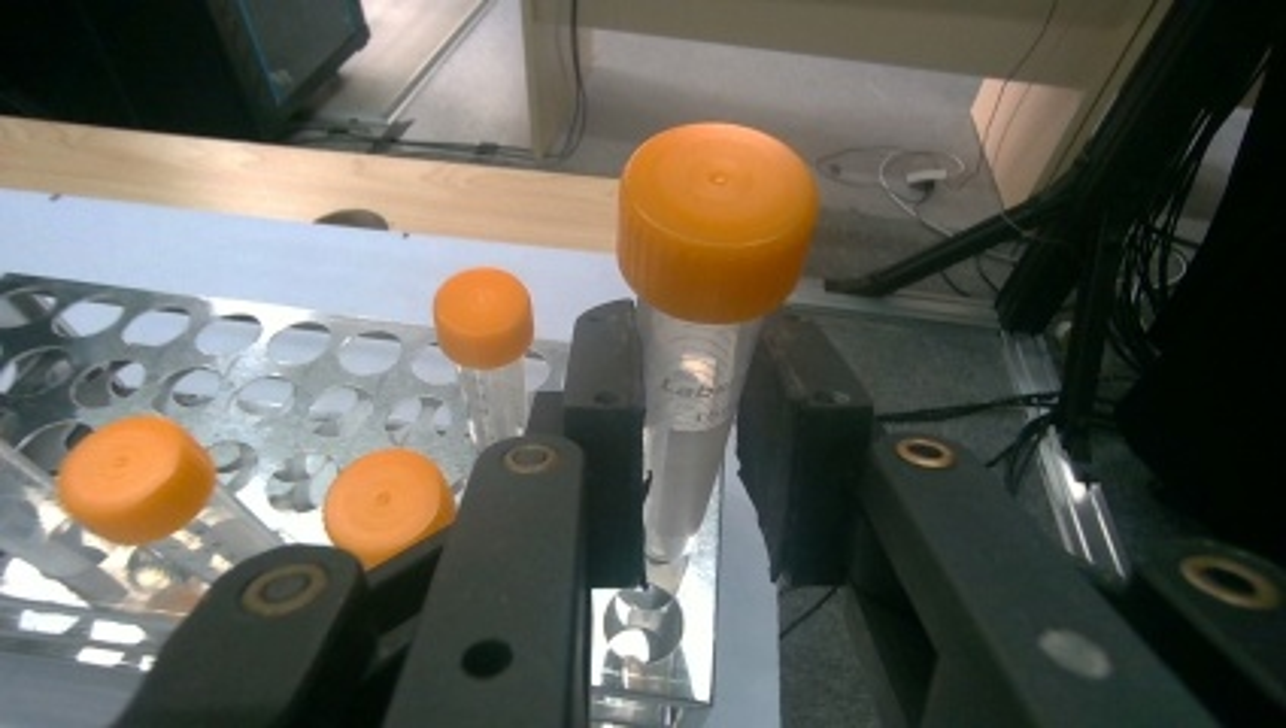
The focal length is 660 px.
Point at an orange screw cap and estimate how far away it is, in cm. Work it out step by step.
Position in the image: (134, 474)
Edges: (90, 435), (183, 527)
Size in pixels = √((183 - 90)² + (527 - 435)²) = 131 px
Real size ≈ 2.2 cm
Depth = focal length × real size / size in pixels = 660 × 2.2 / 131 = 11.1 cm
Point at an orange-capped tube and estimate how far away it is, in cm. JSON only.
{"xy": [395, 505], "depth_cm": 10.7}
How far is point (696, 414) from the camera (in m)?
0.092
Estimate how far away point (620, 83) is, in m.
1.950
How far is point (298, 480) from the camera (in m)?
0.173
